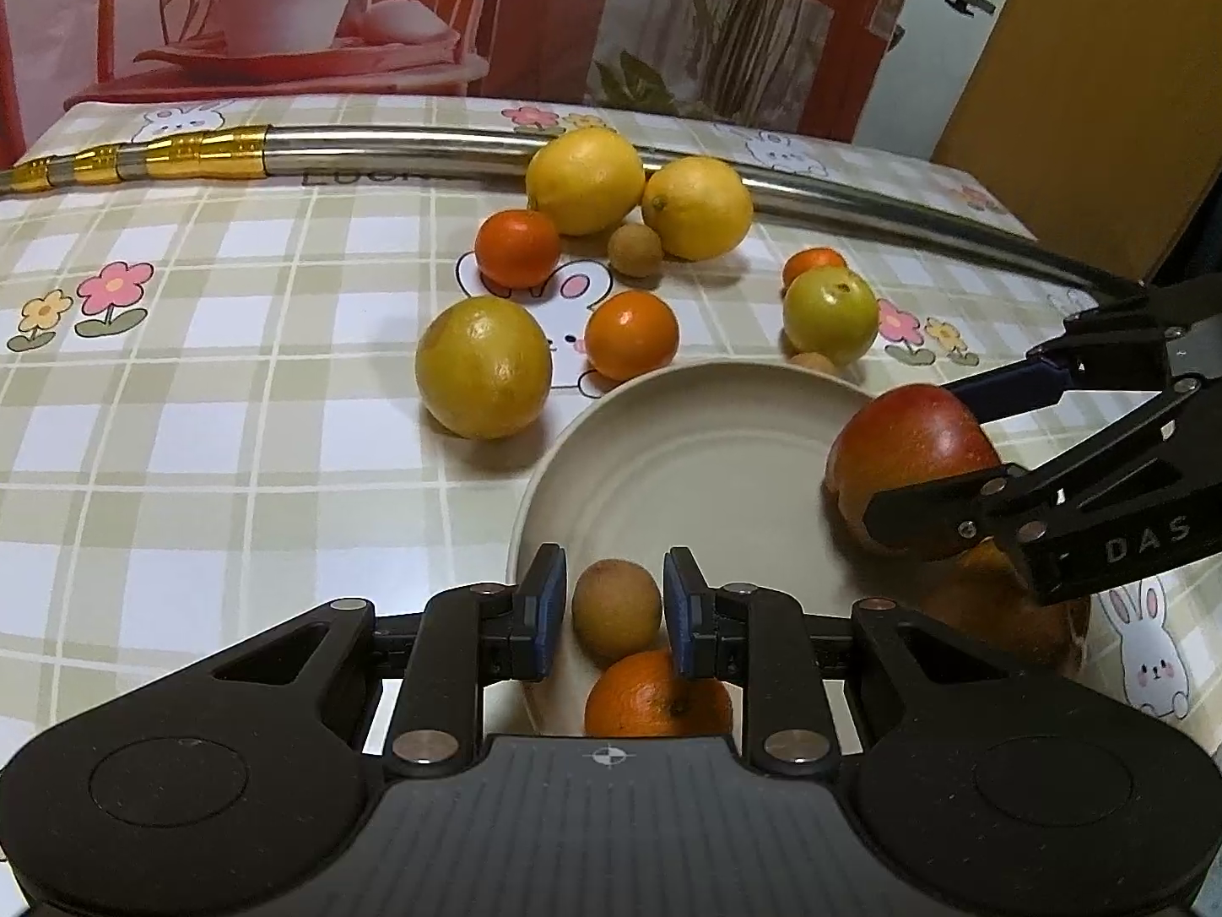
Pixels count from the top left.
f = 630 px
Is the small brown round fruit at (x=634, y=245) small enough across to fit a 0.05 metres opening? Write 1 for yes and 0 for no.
1

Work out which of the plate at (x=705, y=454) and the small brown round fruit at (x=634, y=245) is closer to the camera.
the plate

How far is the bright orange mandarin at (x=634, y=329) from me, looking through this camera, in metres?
0.237 metres

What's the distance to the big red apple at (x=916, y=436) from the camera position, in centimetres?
19.0 centimetres

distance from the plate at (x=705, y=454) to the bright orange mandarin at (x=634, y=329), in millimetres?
54 millimetres

